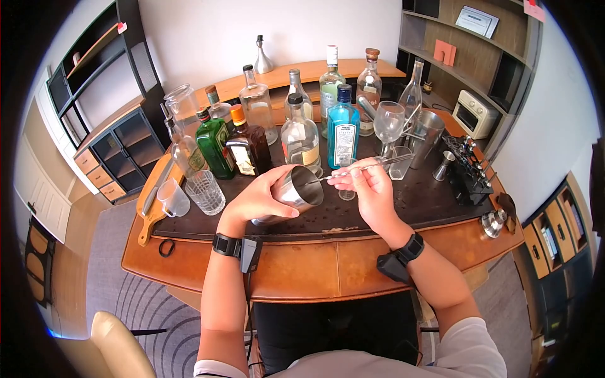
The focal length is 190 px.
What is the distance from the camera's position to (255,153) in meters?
0.476

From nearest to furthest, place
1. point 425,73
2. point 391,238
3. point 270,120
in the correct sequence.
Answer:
point 391,238, point 270,120, point 425,73

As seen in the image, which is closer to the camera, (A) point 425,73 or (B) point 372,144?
(B) point 372,144

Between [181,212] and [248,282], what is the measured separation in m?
0.313

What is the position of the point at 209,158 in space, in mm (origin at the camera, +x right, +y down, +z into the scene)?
(-273, -78, 472)

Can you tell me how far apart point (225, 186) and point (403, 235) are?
0.488m

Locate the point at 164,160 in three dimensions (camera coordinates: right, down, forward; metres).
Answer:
(-0.552, -0.104, 0.578)

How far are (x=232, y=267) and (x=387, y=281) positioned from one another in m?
0.306

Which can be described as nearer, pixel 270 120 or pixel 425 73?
pixel 270 120

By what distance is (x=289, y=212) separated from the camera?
32.7cm

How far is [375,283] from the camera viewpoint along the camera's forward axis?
0.344 meters

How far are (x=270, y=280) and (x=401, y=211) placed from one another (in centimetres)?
35.4

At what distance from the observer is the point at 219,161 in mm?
488

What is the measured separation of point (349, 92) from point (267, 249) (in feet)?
1.284

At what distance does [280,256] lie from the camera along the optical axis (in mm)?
394

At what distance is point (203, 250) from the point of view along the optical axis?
0.410 m

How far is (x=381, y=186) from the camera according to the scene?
0.951 ft

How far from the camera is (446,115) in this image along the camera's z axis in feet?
2.349

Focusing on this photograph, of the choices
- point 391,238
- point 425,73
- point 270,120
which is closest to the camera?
point 391,238

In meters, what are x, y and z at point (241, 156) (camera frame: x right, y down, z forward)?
(-0.178, -0.080, 0.479)

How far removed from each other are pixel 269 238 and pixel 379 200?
259mm

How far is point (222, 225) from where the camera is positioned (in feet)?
1.053
